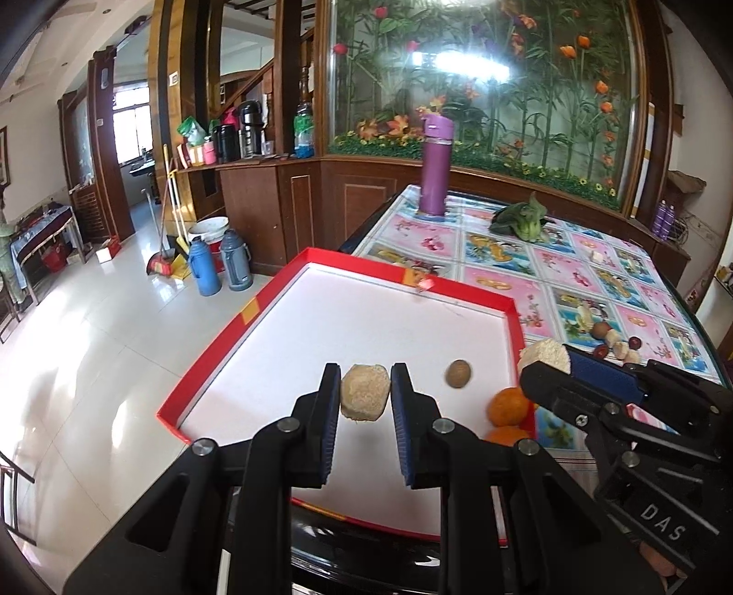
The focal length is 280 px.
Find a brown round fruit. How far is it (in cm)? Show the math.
Position in the image: (457, 373)
Opposite edges: (449, 386), (467, 362)
Apparent size = sqrt((467 - 449)^2 + (386 - 362)^2) = 30 px
Real size ≈ 2.4 cm
Distance = focal length * real size / apparent size = 280 * 2.4 / 30 = 22.4 cm
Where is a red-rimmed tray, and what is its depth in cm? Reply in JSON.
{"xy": [348, 330], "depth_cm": 27.4}
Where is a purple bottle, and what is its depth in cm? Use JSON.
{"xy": [435, 165], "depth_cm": 52.6}
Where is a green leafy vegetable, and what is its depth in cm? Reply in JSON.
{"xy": [522, 222], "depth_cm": 48.6}
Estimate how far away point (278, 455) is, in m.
0.064
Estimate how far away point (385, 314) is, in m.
0.297
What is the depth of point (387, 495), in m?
0.151
